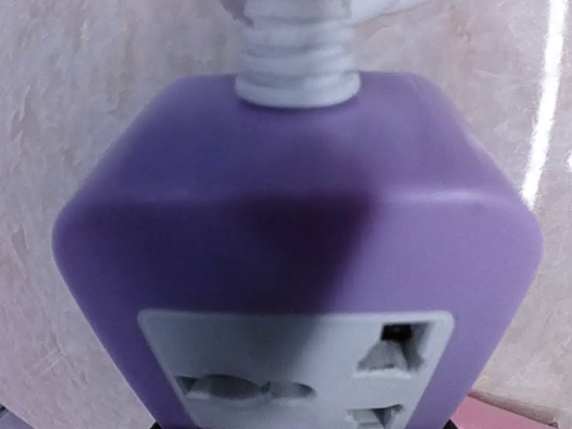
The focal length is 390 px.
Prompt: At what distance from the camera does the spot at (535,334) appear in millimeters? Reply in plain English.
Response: Estimated at 203 mm.

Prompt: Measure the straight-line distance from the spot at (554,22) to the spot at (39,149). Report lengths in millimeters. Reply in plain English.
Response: Approximately 363 mm.

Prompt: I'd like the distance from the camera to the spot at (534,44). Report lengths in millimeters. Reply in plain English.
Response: About 159 mm.

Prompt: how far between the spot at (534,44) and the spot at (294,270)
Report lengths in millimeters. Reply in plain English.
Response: Somewhere around 199 mm.

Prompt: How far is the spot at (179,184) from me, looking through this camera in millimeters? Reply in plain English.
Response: About 40 mm.

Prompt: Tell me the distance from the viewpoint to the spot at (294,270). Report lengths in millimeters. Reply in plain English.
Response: Estimated at 42 mm.

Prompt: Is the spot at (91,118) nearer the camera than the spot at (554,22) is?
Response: nope

